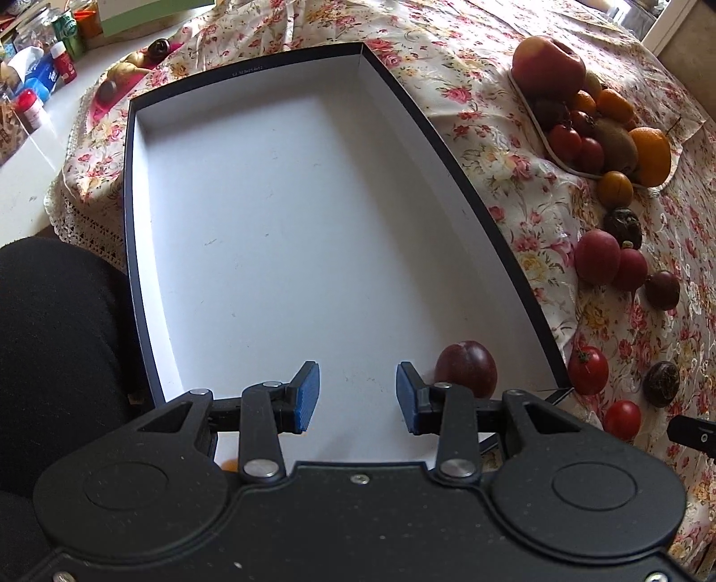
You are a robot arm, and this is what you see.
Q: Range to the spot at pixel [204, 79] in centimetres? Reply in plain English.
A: Around 21.9 centimeters.
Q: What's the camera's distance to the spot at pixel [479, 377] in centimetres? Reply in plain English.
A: Depth: 17.1 centimeters.
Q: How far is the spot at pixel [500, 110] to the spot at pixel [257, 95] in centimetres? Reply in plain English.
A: It comes to 21.9 centimeters.
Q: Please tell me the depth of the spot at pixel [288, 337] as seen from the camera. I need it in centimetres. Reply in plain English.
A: Maybe 19.6 centimeters.
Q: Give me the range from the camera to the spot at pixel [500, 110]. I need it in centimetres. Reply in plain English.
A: About 25.1 centimeters.
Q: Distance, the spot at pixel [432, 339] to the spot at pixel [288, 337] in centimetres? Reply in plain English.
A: My estimate is 8.8 centimeters.
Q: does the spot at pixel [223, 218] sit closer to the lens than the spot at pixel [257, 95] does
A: yes
